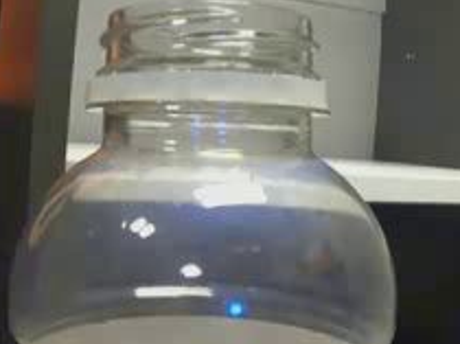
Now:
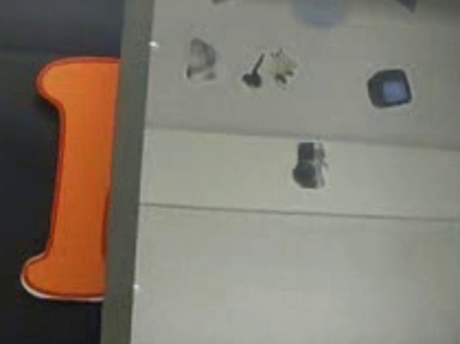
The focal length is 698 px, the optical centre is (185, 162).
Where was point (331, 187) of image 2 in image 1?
out of view
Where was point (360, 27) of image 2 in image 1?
out of view
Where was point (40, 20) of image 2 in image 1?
out of view
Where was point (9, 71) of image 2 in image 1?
out of view
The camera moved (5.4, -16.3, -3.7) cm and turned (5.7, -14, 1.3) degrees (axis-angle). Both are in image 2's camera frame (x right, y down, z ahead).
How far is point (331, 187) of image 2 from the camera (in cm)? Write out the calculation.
Match in image 1: out of view, so can't triangulate
Depth ≈ 61.1 cm
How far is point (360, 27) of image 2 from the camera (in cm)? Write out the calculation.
Match in image 1: out of view, so can't triangulate
Depth ≈ 63.5 cm
